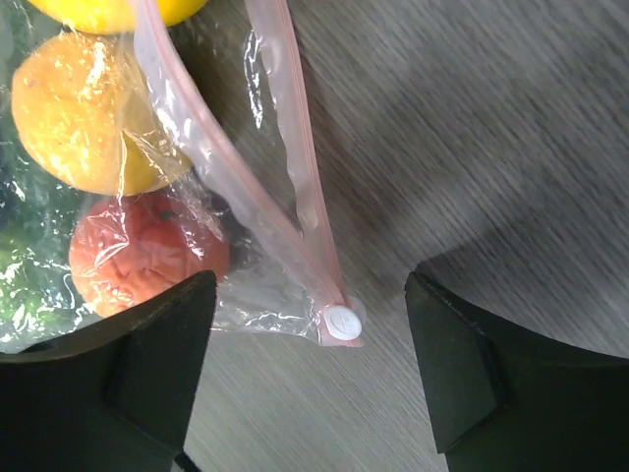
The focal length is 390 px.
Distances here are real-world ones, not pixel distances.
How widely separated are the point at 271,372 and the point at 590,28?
8.22 inches

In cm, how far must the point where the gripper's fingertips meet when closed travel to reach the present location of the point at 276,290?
3.6

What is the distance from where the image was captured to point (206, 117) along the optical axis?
121mm

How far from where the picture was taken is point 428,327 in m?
0.120

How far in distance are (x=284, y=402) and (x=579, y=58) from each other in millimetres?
219

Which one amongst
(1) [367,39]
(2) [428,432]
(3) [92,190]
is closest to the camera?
(1) [367,39]

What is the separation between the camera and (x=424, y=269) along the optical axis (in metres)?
0.147

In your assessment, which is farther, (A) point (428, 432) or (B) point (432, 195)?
(A) point (428, 432)

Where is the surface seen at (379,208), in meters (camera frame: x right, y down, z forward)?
(0.024, -0.010, 0.145)

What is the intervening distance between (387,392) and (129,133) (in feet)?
0.522

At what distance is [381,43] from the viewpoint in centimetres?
12.0

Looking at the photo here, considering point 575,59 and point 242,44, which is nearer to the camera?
point 575,59

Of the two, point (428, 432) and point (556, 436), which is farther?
point (428, 432)

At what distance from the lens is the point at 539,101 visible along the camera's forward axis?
106 millimetres

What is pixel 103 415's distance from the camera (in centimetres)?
7.2

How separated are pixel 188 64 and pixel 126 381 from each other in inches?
5.10

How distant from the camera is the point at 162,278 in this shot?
0.149 metres

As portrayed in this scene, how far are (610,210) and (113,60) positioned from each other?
0.528ft

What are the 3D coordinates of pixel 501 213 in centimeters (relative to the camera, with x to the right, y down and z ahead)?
(6.0, -0.7, 12.4)

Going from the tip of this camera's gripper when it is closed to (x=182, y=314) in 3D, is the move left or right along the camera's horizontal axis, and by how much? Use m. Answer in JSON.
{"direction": "left", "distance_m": 0.037}

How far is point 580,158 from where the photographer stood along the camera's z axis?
0.352ft

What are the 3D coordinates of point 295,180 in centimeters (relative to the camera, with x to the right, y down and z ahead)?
(-0.8, -2.2, 15.5)

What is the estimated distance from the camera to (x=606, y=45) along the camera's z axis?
95 mm

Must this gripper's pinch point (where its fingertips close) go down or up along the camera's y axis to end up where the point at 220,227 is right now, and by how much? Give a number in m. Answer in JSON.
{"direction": "up", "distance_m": 0.021}

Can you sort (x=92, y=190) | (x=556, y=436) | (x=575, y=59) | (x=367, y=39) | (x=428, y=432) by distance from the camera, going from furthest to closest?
(x=428, y=432) > (x=92, y=190) > (x=367, y=39) > (x=575, y=59) > (x=556, y=436)

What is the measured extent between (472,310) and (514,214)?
0.039 meters

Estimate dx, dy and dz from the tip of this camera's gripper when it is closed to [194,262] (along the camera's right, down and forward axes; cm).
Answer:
(-4.6, -0.7, 0.6)
